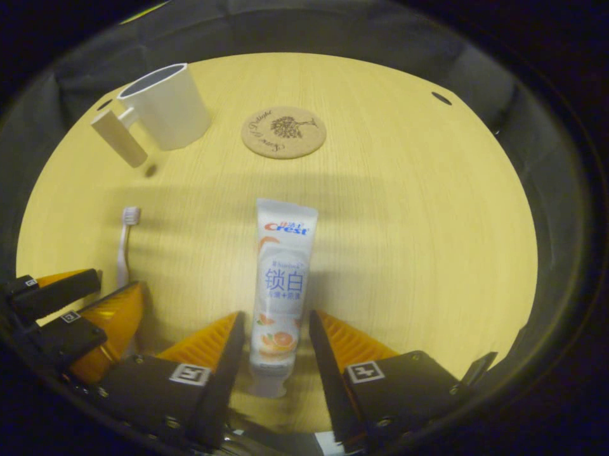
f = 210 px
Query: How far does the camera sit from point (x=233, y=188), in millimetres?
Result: Somewhere near 186 mm.
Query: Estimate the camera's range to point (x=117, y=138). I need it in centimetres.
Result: 10.7 cm, roughly.
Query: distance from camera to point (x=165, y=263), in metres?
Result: Depth: 0.157 m.
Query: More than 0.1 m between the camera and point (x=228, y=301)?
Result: yep
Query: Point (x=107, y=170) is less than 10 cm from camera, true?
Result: nope
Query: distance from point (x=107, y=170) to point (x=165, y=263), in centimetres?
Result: I get 21.1 cm.
